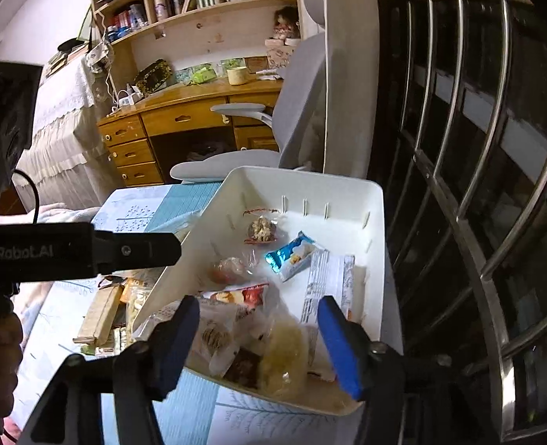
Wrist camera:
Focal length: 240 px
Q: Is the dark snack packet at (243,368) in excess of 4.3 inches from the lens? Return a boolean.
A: True
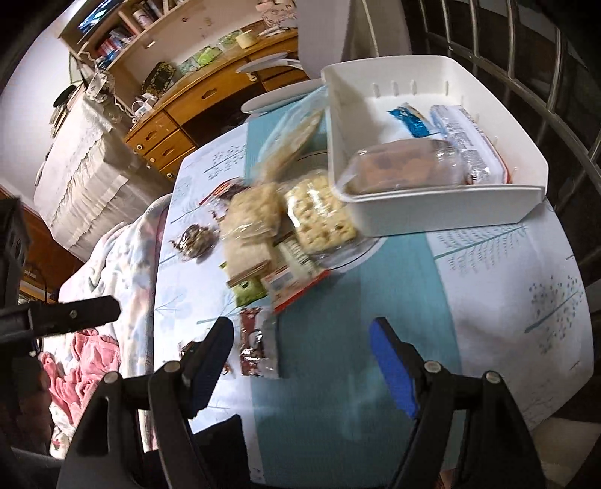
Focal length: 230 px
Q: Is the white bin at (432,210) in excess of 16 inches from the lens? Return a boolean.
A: False
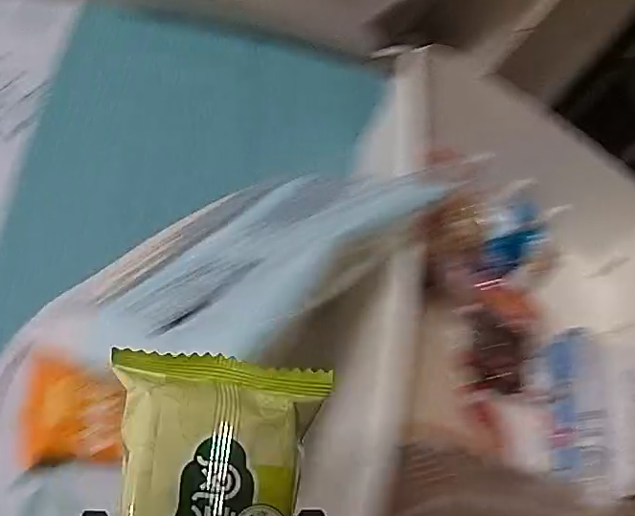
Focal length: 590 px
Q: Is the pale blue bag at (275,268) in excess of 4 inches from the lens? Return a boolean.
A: True
